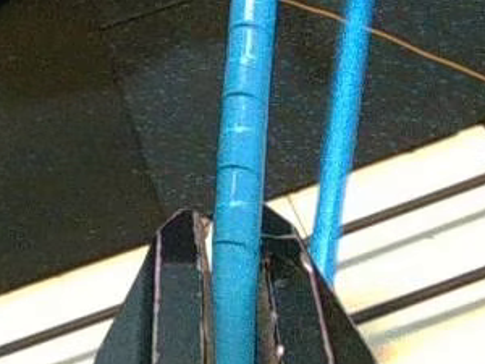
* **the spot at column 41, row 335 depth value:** 77.7 cm
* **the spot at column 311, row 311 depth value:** 8.0 cm
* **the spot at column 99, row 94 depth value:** 109.6 cm
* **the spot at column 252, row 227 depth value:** 8.2 cm
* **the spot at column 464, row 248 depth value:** 91.8 cm
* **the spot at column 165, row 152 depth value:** 101.1 cm
